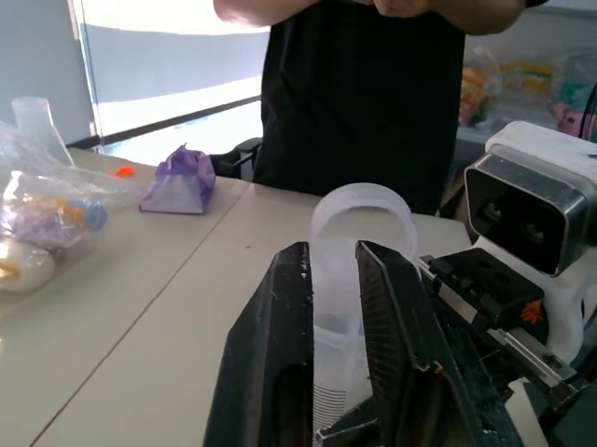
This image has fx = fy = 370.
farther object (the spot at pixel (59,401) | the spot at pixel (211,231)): The spot at pixel (211,231).
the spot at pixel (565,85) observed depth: 129.9 cm.
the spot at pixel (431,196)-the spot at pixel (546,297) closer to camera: The spot at pixel (546,297).
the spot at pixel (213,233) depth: 52.7 cm.
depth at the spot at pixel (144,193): 55.1 cm.
